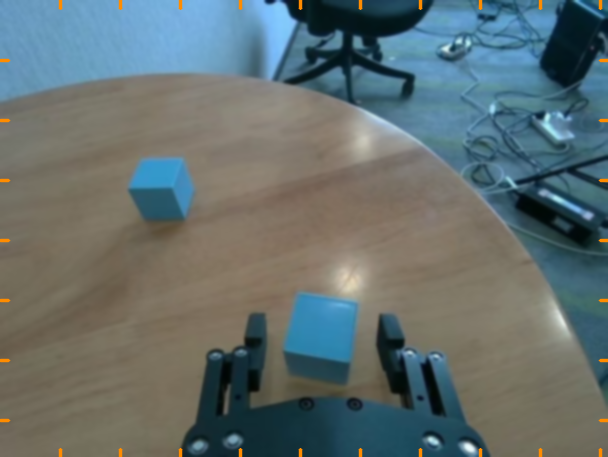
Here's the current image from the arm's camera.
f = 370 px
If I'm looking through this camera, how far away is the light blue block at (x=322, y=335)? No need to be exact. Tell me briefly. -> I'd estimate 16 cm.
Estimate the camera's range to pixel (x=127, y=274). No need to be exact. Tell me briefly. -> Pixel (x=127, y=274) sits about 23 cm away.
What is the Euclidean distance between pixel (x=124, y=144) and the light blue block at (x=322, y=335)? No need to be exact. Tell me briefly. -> Close to 25 cm.
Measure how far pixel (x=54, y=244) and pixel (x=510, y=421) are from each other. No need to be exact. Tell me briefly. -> 29 cm
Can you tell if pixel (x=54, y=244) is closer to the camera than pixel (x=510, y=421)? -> nope
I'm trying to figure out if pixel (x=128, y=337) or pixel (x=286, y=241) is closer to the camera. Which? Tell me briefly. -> Looks like pixel (x=128, y=337).
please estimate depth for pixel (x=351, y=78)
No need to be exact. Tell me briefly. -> 169 cm or so.
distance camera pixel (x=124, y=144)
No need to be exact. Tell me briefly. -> Somewhere near 32 cm.
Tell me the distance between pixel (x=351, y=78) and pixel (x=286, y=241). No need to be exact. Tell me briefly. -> Estimated: 162 cm.
